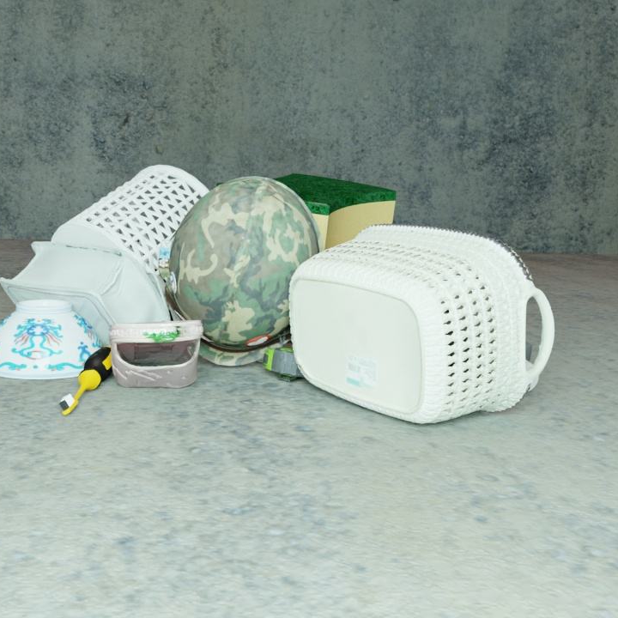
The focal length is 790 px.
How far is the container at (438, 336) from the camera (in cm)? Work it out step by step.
Edge pixels: (289, 323), (554, 323)
Physical size parallel to the image plane ≈ 26.8 cm
Size in the image = 554 - 289 = 265 px
Distance = focal length × physical size / size in the image = 790 × 26.8 / 265 = 79.9 cm
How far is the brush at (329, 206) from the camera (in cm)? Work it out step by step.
Edge pixels: (275, 179), (396, 196)
Physical size parallel to the image plane ≈ 18.9 cm
Size in the image = √((396 - 275)² + (196 - 179)²) = 122 px
Distance = focal length × physical size / size in the image = 790 × 18.9 / 122 = 122.4 cm
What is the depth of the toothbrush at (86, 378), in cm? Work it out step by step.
Edge pixels: (59, 404), (110, 355)
Physical size parallel to the image plane ≈ 7.4 cm
Size in the image = √((110 - 59)² + (404 - 355)²) = 71 px
Distance = focal length × physical size / size in the image = 790 × 7.4 / 71 = 82.3 cm
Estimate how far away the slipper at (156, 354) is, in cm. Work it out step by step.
Edge pixels: (110, 354), (198, 354)
Physical size parallel to the image plane ≈ 9.6 cm
Size in the image = 198 - 110 = 88 px
Distance = focal length × physical size / size in the image = 790 × 9.6 / 88 = 86.2 cm
